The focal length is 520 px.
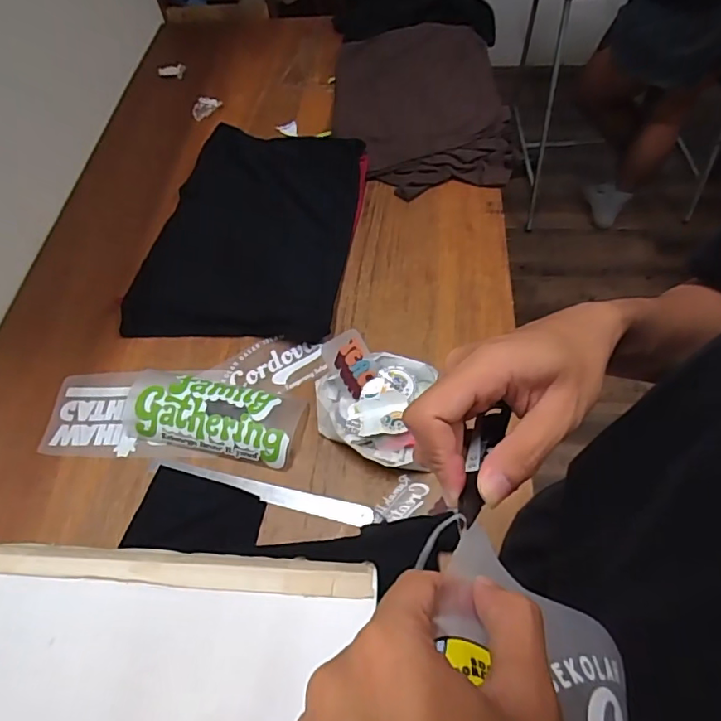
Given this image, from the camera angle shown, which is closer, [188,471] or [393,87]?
[188,471]

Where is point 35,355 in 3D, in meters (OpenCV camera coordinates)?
(-0.571, -0.008, 0.913)

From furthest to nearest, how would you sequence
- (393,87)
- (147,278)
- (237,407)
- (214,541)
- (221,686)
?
(393,87), (147,278), (237,407), (214,541), (221,686)

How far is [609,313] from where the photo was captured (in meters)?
0.295

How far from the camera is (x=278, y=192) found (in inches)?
41.34

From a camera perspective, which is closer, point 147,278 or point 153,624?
point 153,624

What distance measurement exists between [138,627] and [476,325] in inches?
24.89

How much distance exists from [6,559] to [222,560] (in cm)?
22.2

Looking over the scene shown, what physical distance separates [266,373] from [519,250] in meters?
1.452

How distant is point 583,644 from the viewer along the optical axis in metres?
0.223

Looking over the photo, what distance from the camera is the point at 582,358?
25.8 cm

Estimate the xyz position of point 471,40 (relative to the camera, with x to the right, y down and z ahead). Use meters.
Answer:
(0.276, -0.798, 1.294)

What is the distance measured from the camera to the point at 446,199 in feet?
3.380

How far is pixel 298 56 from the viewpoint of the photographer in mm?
1307

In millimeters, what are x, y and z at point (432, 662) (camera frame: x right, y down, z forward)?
(21, 87, 150)

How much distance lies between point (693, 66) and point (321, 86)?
1091 millimetres

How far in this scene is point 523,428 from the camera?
0.242m

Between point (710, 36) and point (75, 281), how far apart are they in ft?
5.500

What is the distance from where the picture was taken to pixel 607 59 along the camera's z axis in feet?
4.939

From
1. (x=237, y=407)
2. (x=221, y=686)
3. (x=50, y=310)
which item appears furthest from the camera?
(x=50, y=310)

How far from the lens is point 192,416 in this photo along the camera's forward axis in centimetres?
76.0

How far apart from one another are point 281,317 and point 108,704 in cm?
56.7

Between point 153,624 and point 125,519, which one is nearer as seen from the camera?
point 153,624
